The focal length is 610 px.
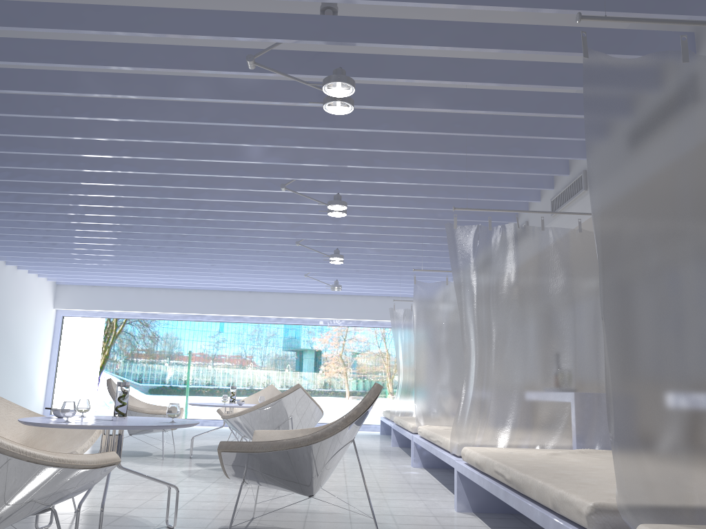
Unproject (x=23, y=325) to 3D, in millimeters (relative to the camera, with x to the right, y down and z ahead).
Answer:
(-5458, 1010, 10116)

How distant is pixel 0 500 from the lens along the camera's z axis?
1835 mm

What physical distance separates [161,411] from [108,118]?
2992mm

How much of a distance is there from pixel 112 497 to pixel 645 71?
376 cm

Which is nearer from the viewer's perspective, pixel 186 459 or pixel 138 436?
pixel 186 459

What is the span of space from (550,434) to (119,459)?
9.08 feet

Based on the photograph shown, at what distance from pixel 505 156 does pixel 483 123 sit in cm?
45

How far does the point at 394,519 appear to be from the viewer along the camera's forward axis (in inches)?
138

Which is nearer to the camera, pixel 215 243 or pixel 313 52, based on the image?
pixel 313 52

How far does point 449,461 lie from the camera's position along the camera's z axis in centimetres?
411

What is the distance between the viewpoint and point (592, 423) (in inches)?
157

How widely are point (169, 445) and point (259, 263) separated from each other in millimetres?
2864

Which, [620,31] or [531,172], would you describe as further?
[531,172]

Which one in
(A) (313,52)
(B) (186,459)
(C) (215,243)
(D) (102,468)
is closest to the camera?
(D) (102,468)

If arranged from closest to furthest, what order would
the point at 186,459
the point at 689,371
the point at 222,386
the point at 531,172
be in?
the point at 689,371 < the point at 531,172 < the point at 186,459 < the point at 222,386

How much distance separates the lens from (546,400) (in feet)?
13.1

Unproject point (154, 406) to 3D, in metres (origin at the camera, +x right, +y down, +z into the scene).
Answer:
(-2.17, 1.55, 6.68)

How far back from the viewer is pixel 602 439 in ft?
13.0

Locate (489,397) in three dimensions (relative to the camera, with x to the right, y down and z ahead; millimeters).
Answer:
(891, 869, 3982)

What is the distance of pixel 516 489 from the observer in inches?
103

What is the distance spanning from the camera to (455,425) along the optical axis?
397cm

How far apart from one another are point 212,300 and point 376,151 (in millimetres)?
7465

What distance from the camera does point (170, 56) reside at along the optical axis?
346 centimetres
